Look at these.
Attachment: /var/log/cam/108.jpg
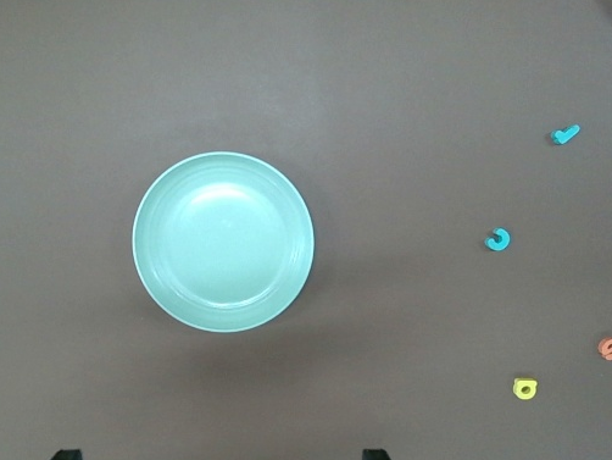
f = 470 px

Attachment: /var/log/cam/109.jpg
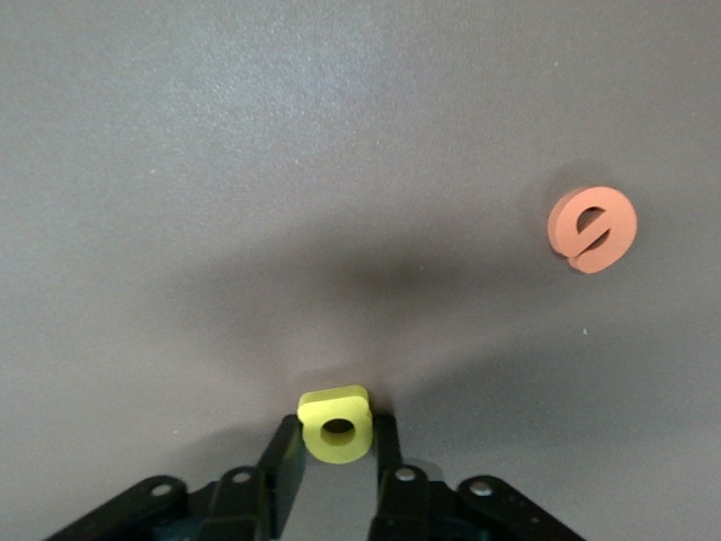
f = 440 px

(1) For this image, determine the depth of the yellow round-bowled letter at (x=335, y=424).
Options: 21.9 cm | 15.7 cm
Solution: 15.7 cm
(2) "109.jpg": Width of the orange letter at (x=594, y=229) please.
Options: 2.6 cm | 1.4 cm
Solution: 2.6 cm
